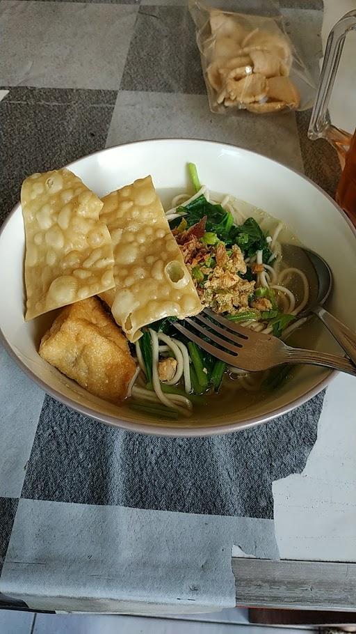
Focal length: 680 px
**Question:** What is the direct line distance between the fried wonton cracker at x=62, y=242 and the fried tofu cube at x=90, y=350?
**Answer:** 6.4 cm

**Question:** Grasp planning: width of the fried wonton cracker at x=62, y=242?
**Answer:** 4.8 cm

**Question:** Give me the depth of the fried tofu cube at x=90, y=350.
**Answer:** 37.4 cm

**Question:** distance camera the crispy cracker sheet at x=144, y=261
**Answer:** 39.2 cm

